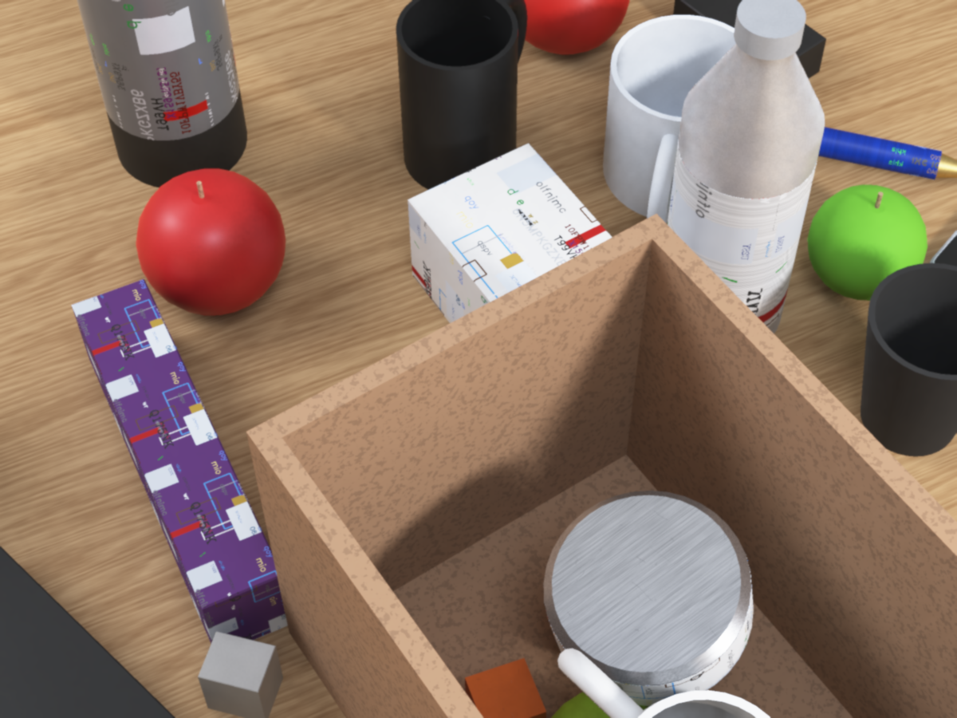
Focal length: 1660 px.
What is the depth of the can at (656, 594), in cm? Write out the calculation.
True size ≈ 8.7 cm
Opposite edges: (564, 531), (741, 653)
Apparent size = √((741 - 564)² + (653 - 531)²) = 215 px
Depth = focal length · true size / apparent size = 1660 · 8.7 / 215 = 67.2 cm
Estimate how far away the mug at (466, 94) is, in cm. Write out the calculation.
True size ≈ 6.4 cm
Opposite edges: (399, 94), (517, 94)
Apparent size = 517 - 399 = 118 px
Depth = focal length · true size / apparent size = 1660 · 6.4 / 118 = 90.0 cm
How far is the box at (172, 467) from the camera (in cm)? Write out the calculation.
True size ≈ 4.1 cm
Opposite edges: (142, 481), (223, 446)
Apparent size = √((223 - 142)² + (481 - 446)²) = 88 px
Depth = focal length · true size / apparent size = 1660 · 4.1 / 88 = 77.3 cm
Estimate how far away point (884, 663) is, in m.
0.701
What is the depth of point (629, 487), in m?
0.826
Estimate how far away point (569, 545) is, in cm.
69.1
